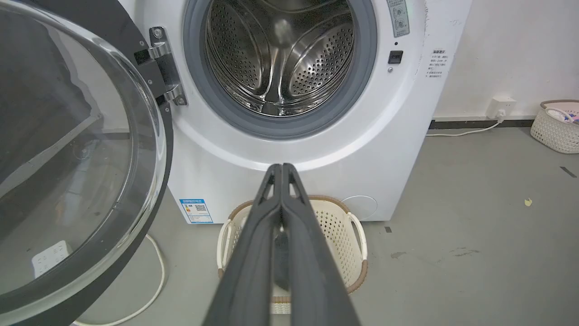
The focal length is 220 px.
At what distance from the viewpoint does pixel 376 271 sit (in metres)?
0.554

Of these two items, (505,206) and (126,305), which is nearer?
(126,305)

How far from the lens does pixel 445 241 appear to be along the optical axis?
1.989ft

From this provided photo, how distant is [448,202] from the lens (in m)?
0.712

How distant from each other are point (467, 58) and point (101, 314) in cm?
144.2

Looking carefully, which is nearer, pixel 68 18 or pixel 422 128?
pixel 68 18

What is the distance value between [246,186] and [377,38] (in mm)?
416

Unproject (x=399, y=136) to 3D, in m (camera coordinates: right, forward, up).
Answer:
(0.234, 0.453, 0.045)

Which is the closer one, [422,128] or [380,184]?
[422,128]

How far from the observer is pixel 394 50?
1.214 ft

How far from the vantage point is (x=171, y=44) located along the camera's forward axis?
1.225ft

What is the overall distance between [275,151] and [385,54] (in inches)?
11.36

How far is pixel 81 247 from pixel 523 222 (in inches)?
41.70

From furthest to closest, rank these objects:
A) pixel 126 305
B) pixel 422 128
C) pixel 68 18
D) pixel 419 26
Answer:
pixel 126 305, pixel 422 128, pixel 419 26, pixel 68 18

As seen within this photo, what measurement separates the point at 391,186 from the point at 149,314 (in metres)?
0.655

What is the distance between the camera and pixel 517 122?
1008 millimetres

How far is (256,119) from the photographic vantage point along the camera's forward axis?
1.580 feet

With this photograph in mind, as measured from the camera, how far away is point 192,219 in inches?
25.18

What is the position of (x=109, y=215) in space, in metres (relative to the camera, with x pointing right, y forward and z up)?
(-0.262, 0.317, -0.084)

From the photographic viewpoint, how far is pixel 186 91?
425 mm

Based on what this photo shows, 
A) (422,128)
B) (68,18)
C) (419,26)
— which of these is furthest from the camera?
(422,128)

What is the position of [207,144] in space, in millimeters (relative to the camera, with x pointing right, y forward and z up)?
(-175, 488, 31)

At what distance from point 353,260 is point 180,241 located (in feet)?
1.622
